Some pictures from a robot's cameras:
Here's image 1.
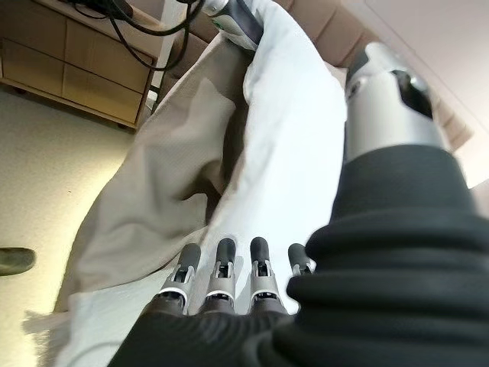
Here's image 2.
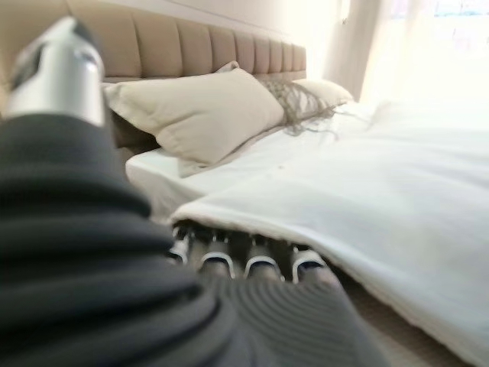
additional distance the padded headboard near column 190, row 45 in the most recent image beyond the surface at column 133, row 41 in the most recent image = 0.6 ft
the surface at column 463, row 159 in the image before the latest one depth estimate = 6.1 ft
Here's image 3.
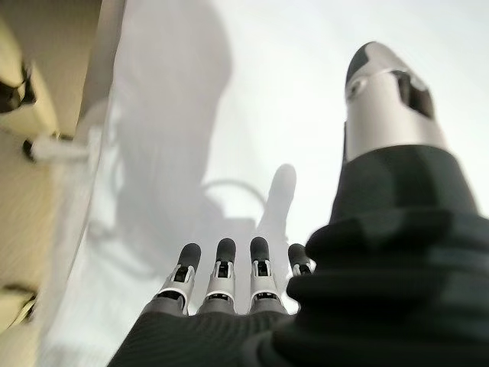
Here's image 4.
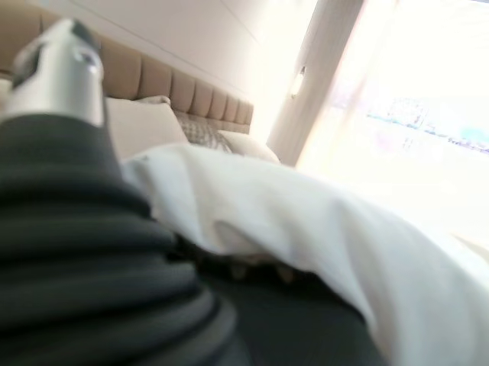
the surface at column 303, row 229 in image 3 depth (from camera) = 0.7 ft
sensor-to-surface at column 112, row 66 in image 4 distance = 2.9 ft
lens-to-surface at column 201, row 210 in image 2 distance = 0.4 ft
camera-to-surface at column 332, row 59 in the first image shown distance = 3.8 ft
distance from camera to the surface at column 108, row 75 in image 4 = 2.9 ft
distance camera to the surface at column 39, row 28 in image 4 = 2.2 ft
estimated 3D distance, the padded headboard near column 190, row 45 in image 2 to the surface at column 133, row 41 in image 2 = 0.8 ft
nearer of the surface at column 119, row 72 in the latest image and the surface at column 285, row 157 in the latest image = the surface at column 119, row 72 in the latest image
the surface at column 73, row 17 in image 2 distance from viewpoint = 1.9 ft
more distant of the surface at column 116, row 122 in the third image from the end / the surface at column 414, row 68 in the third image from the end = the surface at column 414, row 68 in the third image from the end
